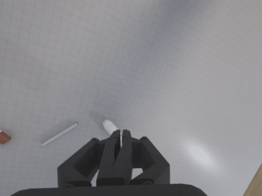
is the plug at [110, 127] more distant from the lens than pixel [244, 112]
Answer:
nope
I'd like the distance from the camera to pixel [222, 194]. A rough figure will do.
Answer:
30 centimeters
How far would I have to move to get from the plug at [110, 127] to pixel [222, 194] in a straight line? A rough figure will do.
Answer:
36 centimeters
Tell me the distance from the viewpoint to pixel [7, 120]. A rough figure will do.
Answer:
14 centimeters
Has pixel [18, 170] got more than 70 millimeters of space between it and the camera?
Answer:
yep
